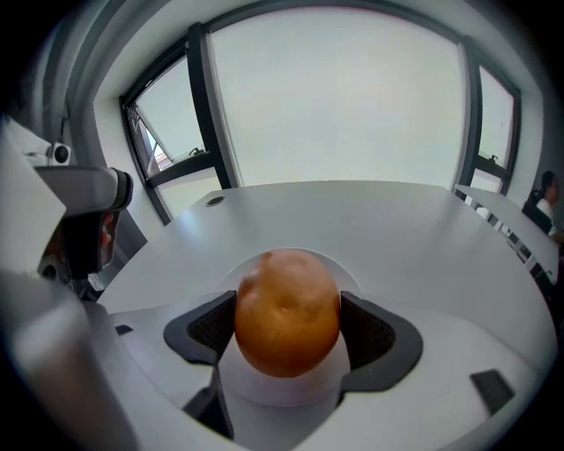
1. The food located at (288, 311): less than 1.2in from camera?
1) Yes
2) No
2)
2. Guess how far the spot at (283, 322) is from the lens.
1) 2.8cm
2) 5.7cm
2)
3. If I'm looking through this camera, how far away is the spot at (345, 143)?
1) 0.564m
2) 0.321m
1)
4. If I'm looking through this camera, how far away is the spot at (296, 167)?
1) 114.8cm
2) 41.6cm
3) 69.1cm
3)
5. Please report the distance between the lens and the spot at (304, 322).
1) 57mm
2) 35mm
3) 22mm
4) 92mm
1)
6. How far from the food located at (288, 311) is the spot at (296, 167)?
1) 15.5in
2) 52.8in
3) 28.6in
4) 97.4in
3)
